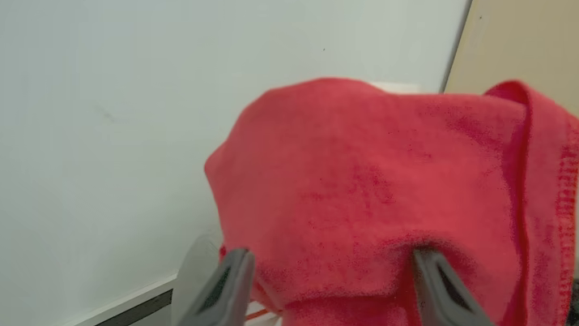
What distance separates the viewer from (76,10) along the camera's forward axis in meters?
0.580

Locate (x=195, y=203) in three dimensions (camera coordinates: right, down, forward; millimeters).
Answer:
(-197, 88, 850)

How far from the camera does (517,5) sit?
1.468m

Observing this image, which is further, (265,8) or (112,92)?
(265,8)

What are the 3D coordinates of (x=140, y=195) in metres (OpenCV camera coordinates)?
(-0.270, 0.062, 0.740)

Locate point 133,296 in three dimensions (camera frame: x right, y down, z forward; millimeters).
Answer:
(-319, 271, 795)

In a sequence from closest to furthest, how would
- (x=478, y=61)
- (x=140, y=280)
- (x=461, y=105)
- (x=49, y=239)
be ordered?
(x=461, y=105) → (x=49, y=239) → (x=140, y=280) → (x=478, y=61)

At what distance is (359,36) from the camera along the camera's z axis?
1.123m

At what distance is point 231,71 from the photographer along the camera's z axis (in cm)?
81.7

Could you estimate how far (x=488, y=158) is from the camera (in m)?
0.115

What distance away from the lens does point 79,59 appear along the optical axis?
0.601m

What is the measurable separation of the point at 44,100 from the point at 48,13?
0.367ft

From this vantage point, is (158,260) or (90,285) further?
(158,260)

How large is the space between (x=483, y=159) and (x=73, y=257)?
71.7 cm

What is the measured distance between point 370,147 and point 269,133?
0.038 metres

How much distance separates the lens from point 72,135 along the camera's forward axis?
620 mm

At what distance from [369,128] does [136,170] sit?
2.205ft

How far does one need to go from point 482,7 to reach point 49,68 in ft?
4.963

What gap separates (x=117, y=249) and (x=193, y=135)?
0.255m

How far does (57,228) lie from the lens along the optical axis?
638mm

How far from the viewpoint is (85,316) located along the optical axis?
72.1 cm

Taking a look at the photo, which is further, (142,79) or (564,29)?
(564,29)

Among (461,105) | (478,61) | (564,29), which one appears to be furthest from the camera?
(478,61)
